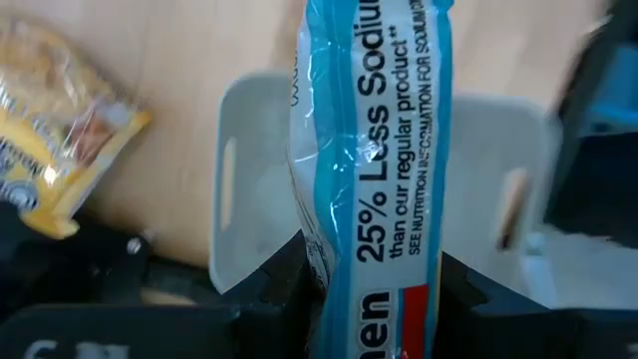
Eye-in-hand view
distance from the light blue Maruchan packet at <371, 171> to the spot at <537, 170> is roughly 29.5 cm
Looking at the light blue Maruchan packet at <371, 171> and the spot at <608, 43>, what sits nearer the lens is the light blue Maruchan packet at <371, 171>.
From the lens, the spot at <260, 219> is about 27.6 cm away.
